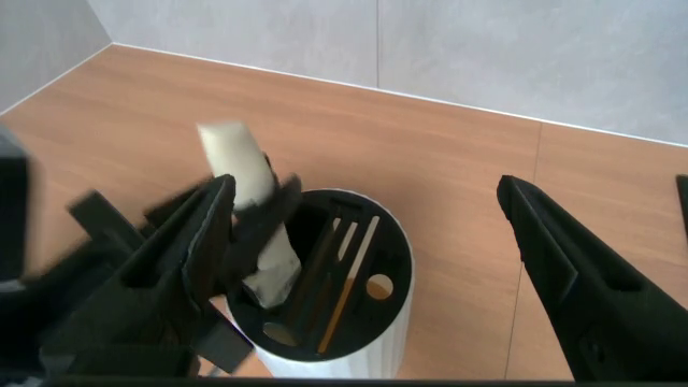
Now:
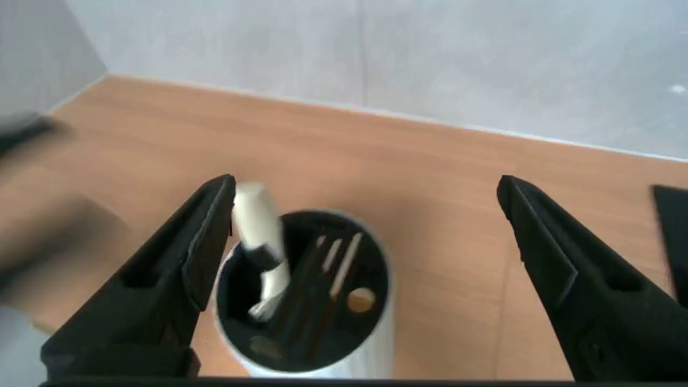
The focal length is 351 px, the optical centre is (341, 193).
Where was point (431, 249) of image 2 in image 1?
[444, 235]
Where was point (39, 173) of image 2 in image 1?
[41, 146]
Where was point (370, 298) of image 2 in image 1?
[389, 285]
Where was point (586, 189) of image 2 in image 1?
[606, 178]
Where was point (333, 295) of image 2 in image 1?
[351, 280]
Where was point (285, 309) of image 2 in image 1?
[299, 295]
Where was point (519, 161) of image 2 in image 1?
[537, 147]
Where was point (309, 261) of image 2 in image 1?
[324, 246]
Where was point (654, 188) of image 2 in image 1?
[677, 179]
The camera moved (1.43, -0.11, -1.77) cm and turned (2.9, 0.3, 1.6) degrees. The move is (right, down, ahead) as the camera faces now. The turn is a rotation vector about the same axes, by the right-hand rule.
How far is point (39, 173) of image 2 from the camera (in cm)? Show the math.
Match in image 1: (41, 146)
Lens distortion: small
Corrected for the turn = (41, 146) rotated by (-2.9, -0.3, -1.6) degrees = (38, 172)
Disparity in x = 38 − 39 = -1 px, too small to triangulate
Depth by eye ≈ 82.2 cm
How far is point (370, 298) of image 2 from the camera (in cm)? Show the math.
Match in image 1: (389, 285)
Lens distortion: small
Corrected for the turn = (389, 285) rotated by (-2.9, -0.3, -1.6) degrees = (391, 303)
Disparity in x = 391 − 370 = 21 px
Pixels from centre = 391 − 341 = 50 px
Depth = (focal length × move right − pixels from centre × move ahead) / disparity = (351 × 1.43 − 50 × (-1.77)) / 21 = (501.93 − (-88.5)) / 21 = 590.43 / 21 = 28.1 cm
